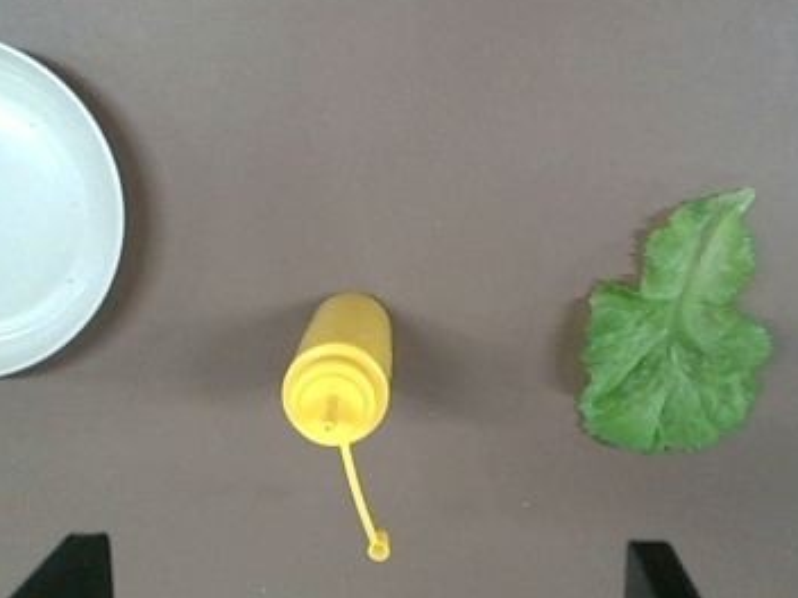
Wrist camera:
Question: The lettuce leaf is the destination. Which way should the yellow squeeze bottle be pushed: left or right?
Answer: Right.

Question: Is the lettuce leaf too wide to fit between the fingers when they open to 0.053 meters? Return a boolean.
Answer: True

